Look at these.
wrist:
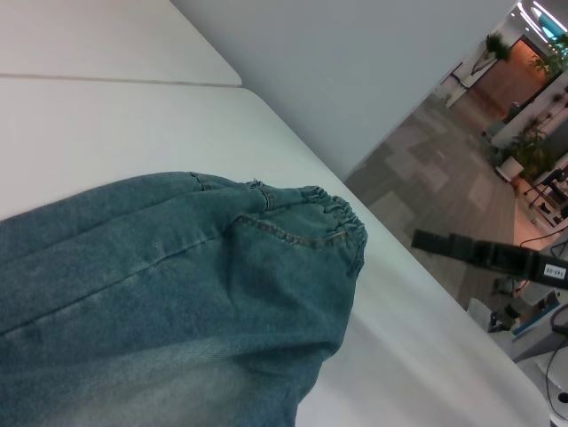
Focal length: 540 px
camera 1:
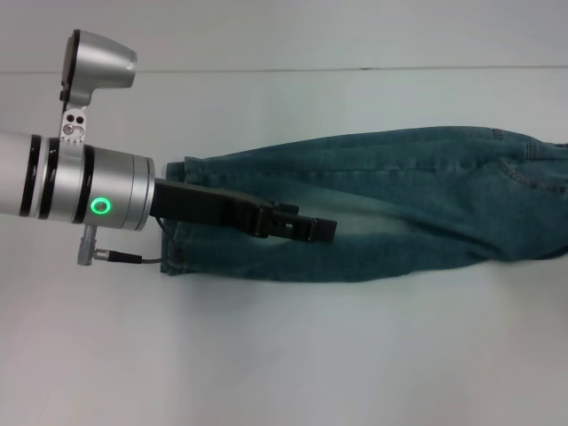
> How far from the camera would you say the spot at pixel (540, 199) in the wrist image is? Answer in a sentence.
The spot at pixel (540, 199) in the wrist image is at a depth of 6154 millimeters.
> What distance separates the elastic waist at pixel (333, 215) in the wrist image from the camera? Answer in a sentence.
From the lens, the elastic waist at pixel (333, 215) in the wrist image is about 515 millimeters away.
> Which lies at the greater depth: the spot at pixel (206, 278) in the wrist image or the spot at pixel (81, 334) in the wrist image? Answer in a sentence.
Of the spot at pixel (206, 278) in the wrist image and the spot at pixel (81, 334) in the wrist image, the more remote from the camera is the spot at pixel (206, 278) in the wrist image.
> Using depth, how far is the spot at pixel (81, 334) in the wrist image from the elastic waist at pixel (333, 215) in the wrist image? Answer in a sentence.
A string stretched from the spot at pixel (81, 334) in the wrist image to the elastic waist at pixel (333, 215) in the wrist image would measure 280 millimeters.
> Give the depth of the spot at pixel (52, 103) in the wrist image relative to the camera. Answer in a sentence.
Measured from the camera, the spot at pixel (52, 103) in the wrist image is 437 millimeters away.
